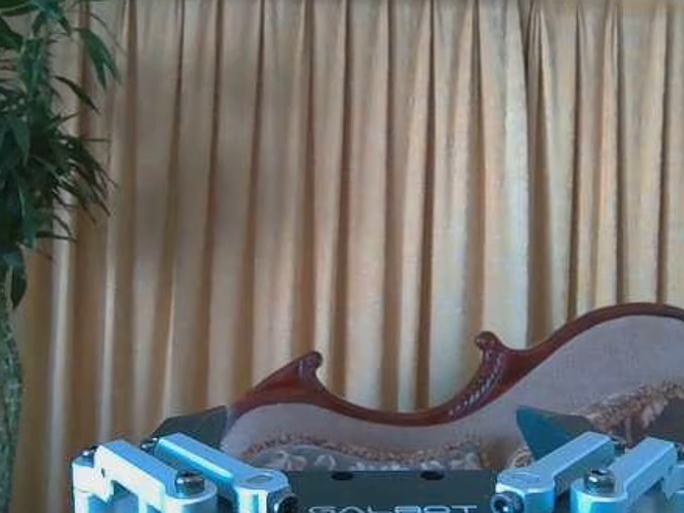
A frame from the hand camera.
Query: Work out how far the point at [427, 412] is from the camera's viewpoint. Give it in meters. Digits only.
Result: 1.928
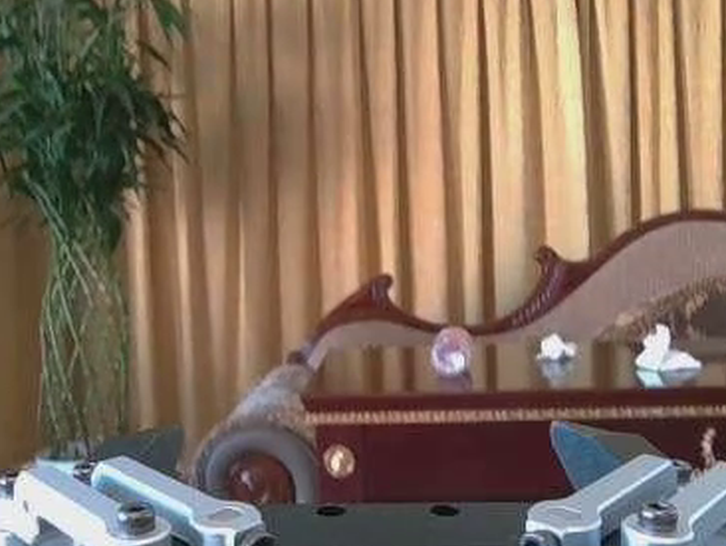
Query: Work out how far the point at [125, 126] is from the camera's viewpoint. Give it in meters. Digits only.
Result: 2.556
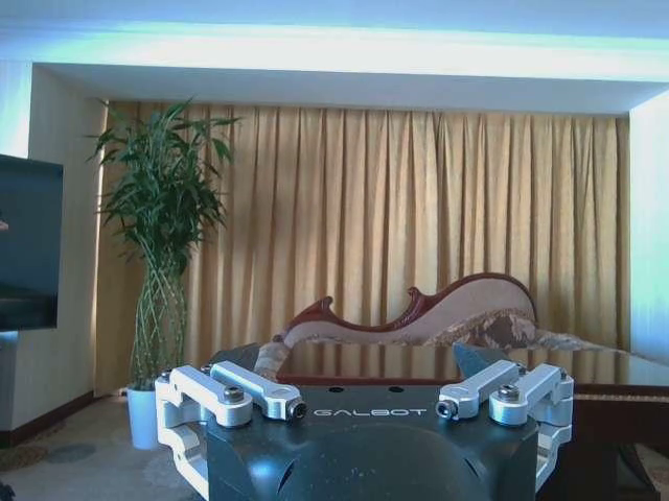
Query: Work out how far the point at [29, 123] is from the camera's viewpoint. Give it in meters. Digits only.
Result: 2.456
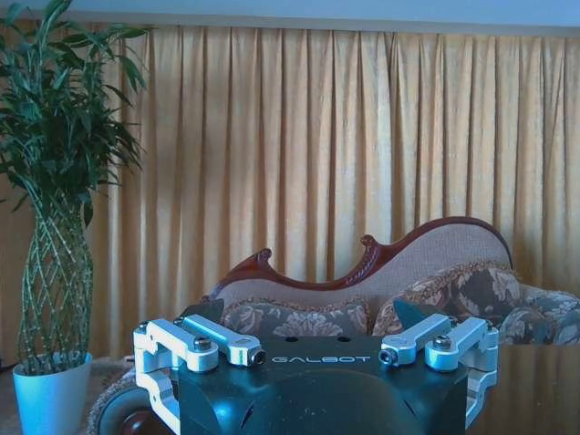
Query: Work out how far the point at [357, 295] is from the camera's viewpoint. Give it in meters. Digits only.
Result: 1.799
